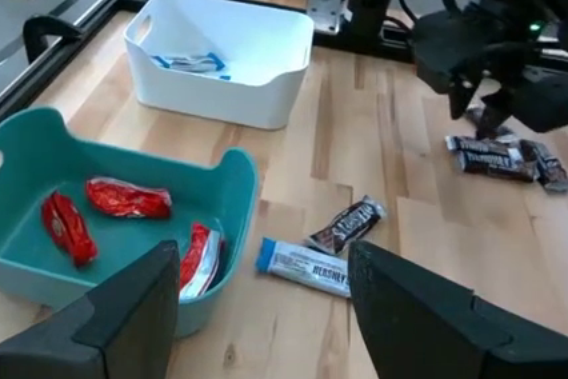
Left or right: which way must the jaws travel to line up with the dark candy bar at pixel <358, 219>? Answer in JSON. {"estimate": "right"}
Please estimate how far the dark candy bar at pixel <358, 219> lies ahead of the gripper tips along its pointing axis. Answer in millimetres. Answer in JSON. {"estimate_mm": 255}
